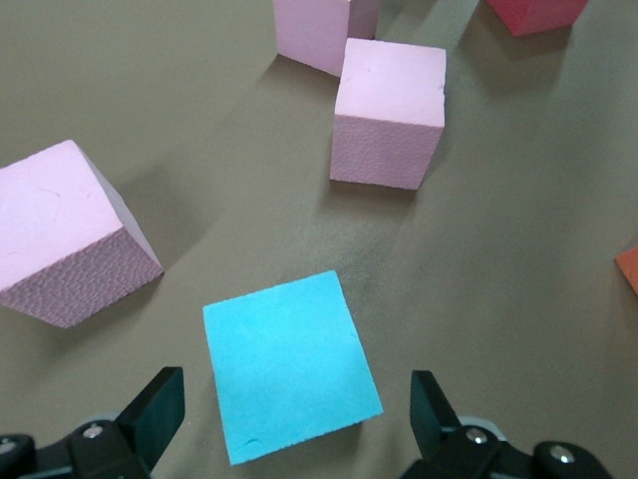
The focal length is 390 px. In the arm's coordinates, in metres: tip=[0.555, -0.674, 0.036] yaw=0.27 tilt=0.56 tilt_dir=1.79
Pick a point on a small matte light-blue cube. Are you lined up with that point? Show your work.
Small matte light-blue cube: pixel (291, 365)
Going straight down, the gripper lands at: (297, 390)
Offset right in the picture ~ -0.001 m
Offset up in the picture ~ 0.007 m
Picture right, in the arm's axes = (cos(yaw), sin(yaw)) = (cos(0.27), sin(0.27)) = (0.964, 0.267)
Picture up, in the arm's axes = (-sin(yaw), cos(yaw)) = (-0.267, 0.964)
Move = offset right * picture right + offset up * picture up = -0.001 * (0.964, 0.267) + 0.007 * (-0.267, 0.964) = (-0.003, 0.006) m
Target = tip + move = (0.555, -0.674) + (-0.003, 0.006) = (0.552, -0.668) m
Length of the move = sqrt((-0.003)**2 + 0.006**2) = 0.007 m
Lined up (within 0.02 m)? 0.007 < 0.02, so yes
